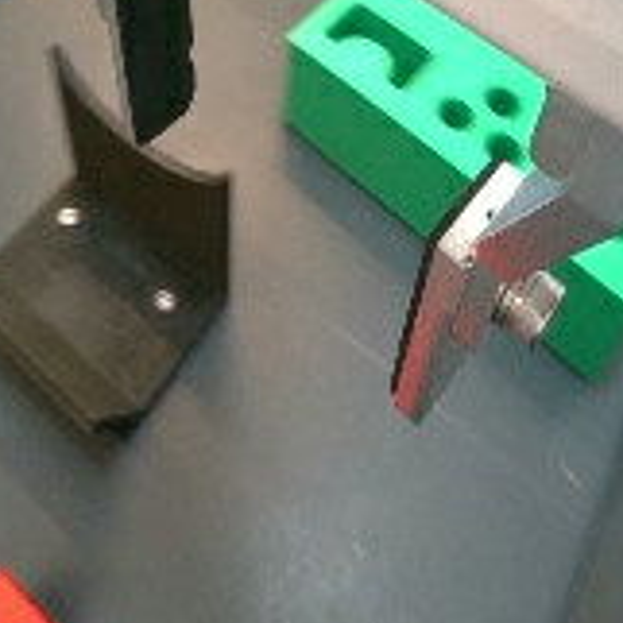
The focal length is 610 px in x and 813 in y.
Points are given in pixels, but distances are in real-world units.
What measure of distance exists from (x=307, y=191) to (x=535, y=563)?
0.207m

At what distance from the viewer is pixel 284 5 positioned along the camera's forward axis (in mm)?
478

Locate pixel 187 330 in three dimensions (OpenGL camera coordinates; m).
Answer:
(-0.068, -0.008, -0.324)

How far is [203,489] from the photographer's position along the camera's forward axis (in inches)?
11.51

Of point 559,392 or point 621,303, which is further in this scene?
point 559,392

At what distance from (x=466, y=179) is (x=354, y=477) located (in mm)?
137

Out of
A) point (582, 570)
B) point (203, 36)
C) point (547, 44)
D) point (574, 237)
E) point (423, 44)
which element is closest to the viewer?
point (547, 44)

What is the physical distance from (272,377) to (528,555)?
14.2cm

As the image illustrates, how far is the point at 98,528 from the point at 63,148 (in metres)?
0.200

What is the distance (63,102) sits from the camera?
1.080 feet

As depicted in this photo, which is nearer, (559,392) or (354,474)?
(354,474)

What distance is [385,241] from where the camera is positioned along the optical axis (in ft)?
1.245

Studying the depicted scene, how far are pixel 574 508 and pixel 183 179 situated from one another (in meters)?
0.233

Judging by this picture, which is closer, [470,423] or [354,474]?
[354,474]

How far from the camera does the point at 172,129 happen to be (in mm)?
402

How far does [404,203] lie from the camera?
14.95 inches

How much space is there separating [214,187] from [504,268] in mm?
203

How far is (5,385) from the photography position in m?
0.303

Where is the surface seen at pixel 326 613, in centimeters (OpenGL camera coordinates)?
(0.7, -10.3, -27.3)

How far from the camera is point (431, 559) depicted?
0.292 m

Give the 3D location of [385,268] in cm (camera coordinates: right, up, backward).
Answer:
(4.3, 1.9, -37.0)

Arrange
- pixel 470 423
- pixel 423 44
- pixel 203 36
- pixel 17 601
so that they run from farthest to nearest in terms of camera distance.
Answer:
pixel 203 36 → pixel 423 44 → pixel 470 423 → pixel 17 601

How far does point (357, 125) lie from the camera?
1.232ft
